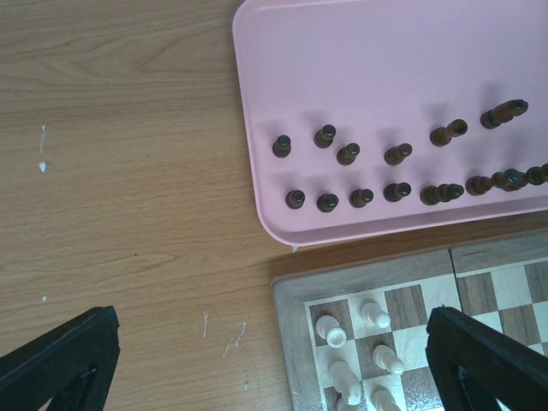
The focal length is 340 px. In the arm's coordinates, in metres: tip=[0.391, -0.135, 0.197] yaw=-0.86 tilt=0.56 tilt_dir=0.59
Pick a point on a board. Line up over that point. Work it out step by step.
Board: pixel (503, 291)
Going straight down, the gripper lands at: (257, 276)
Gap right in the picture ≈ 0.194 m
Gap up in the picture ≈ -0.012 m
Picture right, in the arm's axes = (cos(yaw), sin(yaw)) = (cos(-0.86), sin(-0.86)) = (0.652, -0.758)
Picture up, in the arm's axes = (-sin(yaw), cos(yaw)) = (0.758, 0.652)
Move = gap right * picture right + gap up * picture up = 0.194 * (0.652, -0.758) + (-0.012) * (0.758, 0.652) = (0.117, -0.155) m
New position = tip + move = (0.391, -0.135) + (0.117, -0.155) = (0.508, -0.290) m
Distance to move = sqrt(0.117^2 + (-0.155)^2) = 0.194 m
Lined up before moving (within 0.02 m)? 0.194 >= 0.02, so no
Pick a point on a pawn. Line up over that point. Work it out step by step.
Pawn: pixel (385, 359)
Going straight down, the gripper lands at: (257, 276)
Gap right in the picture ≈ 0.091 m
Gap up in the picture ≈ -0.056 m
Picture right, in the arm's axes = (cos(yaw), sin(yaw)) = (cos(-0.86), sin(-0.86)) = (0.652, -0.758)
Picture up, in the arm's axes = (-sin(yaw), cos(yaw)) = (0.758, 0.652)
Move = gap right * picture right + gap up * picture up = 0.091 * (0.652, -0.758) + (-0.056) * (0.758, 0.652) = (0.017, -0.105) m
New position = tip + move = (0.391, -0.135) + (0.017, -0.105) = (0.408, -0.240) m
Distance to move = sqrt(0.017^2 + (-0.105)^2) = 0.106 m
Lined up before moving (within 0.02 m)? 0.106 >= 0.02, so no
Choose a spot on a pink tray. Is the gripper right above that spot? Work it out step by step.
Pink tray: pixel (385, 70)
Going straight down, the gripper lands at: (257, 276)
Gap right in the picture ≈ 0.115 m
Gap up in the picture ≈ 0.181 m
Picture right, in the arm's axes = (cos(yaw), sin(yaw)) = (cos(-0.86), sin(-0.86)) = (0.652, -0.758)
Picture up, in the arm's axes = (-sin(yaw), cos(yaw)) = (0.758, 0.652)
Move = gap right * picture right + gap up * picture up = 0.115 * (0.652, -0.758) + 0.181 * (0.758, 0.652) = (0.212, 0.031) m
New position = tip + move = (0.391, -0.135) + (0.212, 0.031) = (0.603, -0.104) m
Distance to move = sqrt(0.212^2 + 0.031^2) = 0.214 m
Lined up (within 0.02 m)? 0.214 >= 0.02, so no
